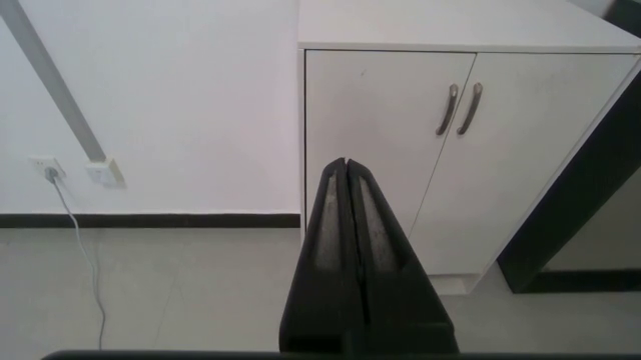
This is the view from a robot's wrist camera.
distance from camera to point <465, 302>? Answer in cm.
100 cm
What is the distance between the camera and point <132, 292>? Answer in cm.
97 cm
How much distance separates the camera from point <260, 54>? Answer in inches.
28 in
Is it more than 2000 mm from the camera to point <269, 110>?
No
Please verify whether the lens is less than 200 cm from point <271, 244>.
Yes
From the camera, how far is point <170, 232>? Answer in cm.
109 cm
